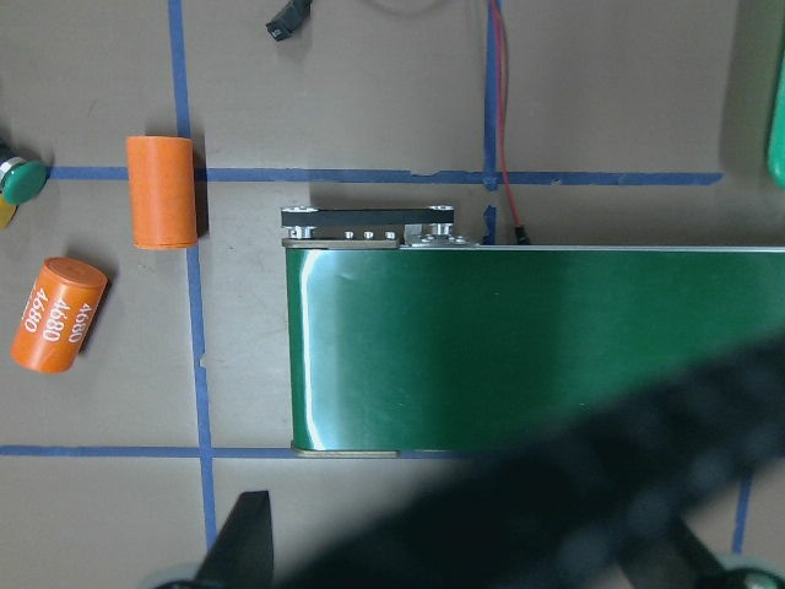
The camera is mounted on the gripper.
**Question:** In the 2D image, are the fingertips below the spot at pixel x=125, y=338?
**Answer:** Yes.

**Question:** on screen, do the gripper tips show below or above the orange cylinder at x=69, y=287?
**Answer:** The gripper tips appear below the orange cylinder at x=69, y=287 in the picture.

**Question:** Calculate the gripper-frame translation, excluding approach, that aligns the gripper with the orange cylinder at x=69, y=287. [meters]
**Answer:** Translate 0.26 m to the left and 0.03 m up.

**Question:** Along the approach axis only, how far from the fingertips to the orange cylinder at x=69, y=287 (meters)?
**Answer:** Still 0.27 m.

